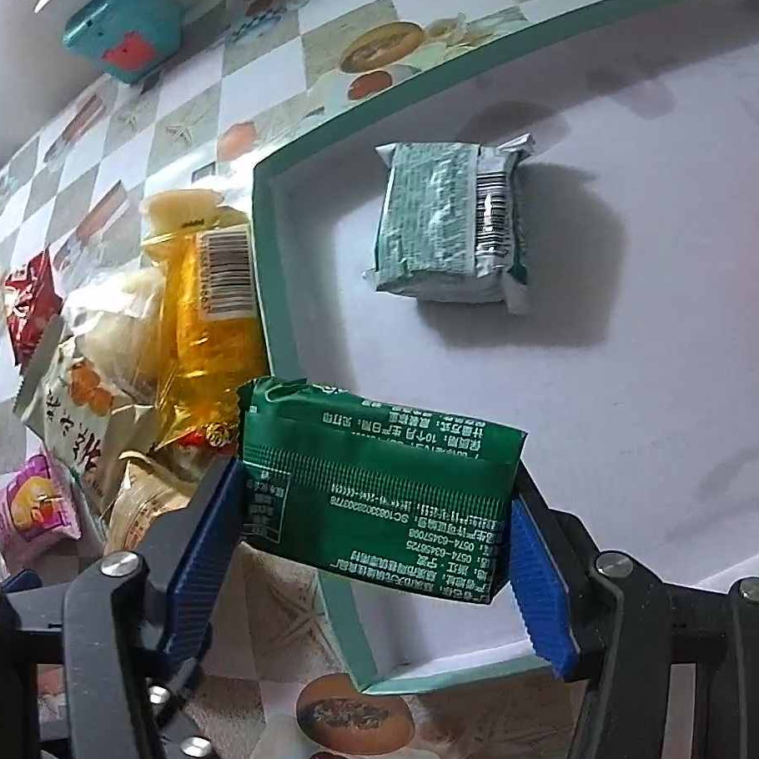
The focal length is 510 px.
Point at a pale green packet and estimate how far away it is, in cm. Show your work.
Location: (448, 220)
Endpoints: (379, 218), (520, 224)
Span in the image = sqrt((520 - 379)**2 + (224 - 218)**2) = 141 px
Actual span ~ 5.4 cm
Depth = focal length * actual span / span in the image = 510 * 5.4 / 141 = 19.5 cm
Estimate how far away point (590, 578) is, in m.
0.071
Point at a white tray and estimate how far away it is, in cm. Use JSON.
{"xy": [268, 258], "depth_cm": 22.4}
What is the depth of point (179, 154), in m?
0.322
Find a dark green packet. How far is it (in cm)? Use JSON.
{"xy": [377, 476], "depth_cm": 10.5}
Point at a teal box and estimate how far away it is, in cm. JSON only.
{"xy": [123, 24], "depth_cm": 33.4}
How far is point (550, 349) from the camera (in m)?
0.181
